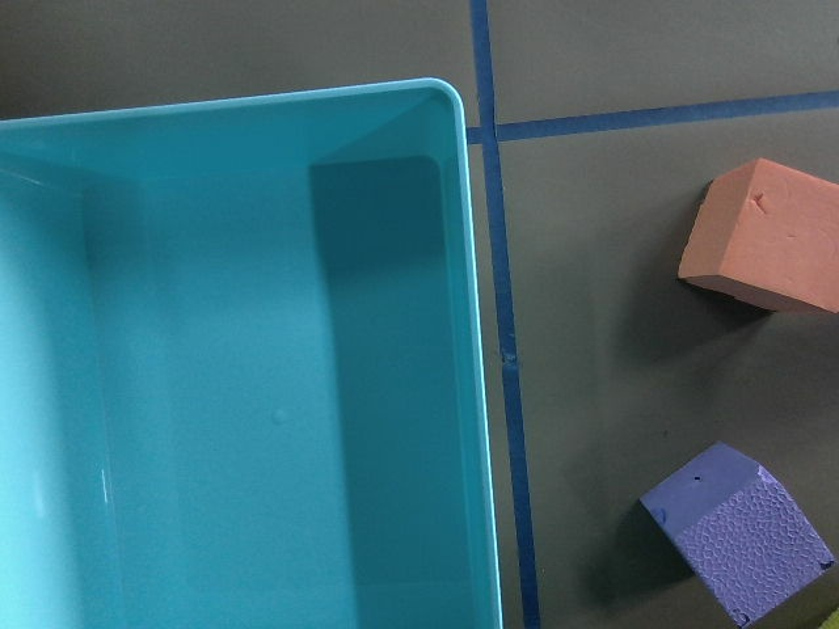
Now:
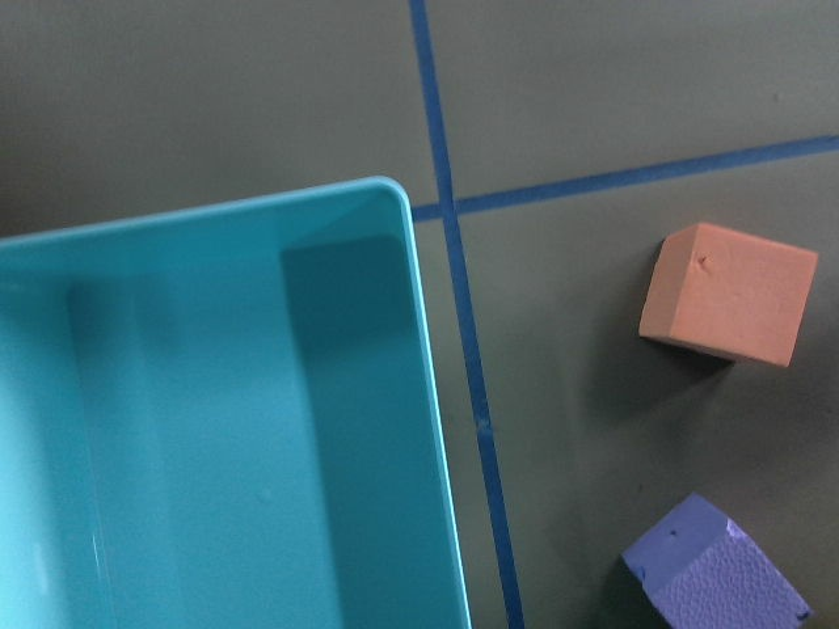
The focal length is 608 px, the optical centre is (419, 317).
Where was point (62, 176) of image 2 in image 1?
[79, 68]
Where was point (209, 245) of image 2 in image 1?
[239, 148]
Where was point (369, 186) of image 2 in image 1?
[421, 85]
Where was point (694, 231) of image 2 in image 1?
[751, 167]
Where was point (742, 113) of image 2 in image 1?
[803, 54]
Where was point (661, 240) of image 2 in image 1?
[708, 181]
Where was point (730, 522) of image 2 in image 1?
[761, 468]
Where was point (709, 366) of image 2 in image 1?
[746, 315]
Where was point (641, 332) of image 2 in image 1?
[681, 274]
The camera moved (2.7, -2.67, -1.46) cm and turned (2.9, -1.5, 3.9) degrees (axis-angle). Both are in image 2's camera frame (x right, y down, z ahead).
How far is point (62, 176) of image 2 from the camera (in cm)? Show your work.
Same point in image 1: (79, 68)
Lens distortion: small
Without the rotation = (79, 68) rotated by (-2.9, 1.5, -3.9) degrees = (91, 129)
Disparity in y = 129 - 176 = -47 px
Pixels from centre = 129 - 317 = -188 px
Depth = (focal length * move down - pixels from centre * move ahead) / disparity = (608 * (-2.67) - (-188) * (-1.46)) / (-47) = (-1623.36 - 274.48) / (-47) = -1897.84 / (-47) = 40.4 cm
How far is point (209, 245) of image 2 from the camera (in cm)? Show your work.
Same point in image 1: (239, 148)
Lens distortion: small
Without the rotation = (239, 148) rotated by (-2.9, 1.5, -3.9) degrees = (248, 194)
Disparity in y = 194 - 245 = -51 px
Pixels from centre = 194 - 317 = -123 px
Depth = (focal length * move down - pixels from centre * move ahead) / disparity = (608 * (-2.67) - (-123) * (-1.46)) / (-51) = (-1623.36 - 179.58) / (-51) = -1802.94 / (-51) = 35.4 cm
